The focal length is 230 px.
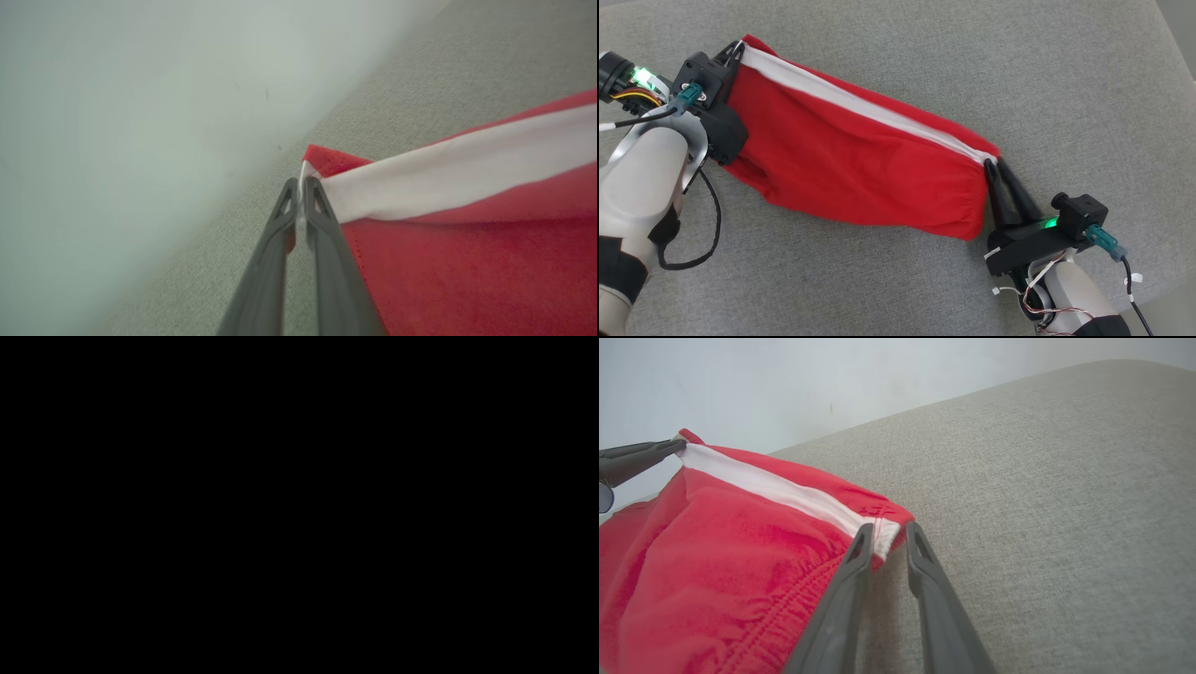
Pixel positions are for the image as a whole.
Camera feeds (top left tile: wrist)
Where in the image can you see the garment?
(467,271)

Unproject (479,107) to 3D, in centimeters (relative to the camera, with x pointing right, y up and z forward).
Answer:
(14.2, 5.6, 17.0)

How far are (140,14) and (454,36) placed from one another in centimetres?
35.7

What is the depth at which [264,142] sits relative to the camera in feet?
1.28

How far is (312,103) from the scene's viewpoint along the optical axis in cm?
41.8

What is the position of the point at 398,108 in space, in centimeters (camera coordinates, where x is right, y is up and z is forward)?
(9.3, 6.5, 20.6)

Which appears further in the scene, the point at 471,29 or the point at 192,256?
the point at 471,29

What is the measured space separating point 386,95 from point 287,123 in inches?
8.19

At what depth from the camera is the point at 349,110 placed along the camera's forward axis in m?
0.24

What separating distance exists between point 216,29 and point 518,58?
328 mm

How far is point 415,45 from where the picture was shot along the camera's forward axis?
27.9 cm

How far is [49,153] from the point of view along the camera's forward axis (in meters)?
0.23

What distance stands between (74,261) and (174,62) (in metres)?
0.30

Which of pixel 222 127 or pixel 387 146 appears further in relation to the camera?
pixel 222 127

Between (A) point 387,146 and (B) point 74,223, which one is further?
(B) point 74,223

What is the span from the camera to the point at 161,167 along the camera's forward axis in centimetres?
31.3

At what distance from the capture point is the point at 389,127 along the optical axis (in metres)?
0.19

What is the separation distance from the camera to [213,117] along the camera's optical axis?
0.33m
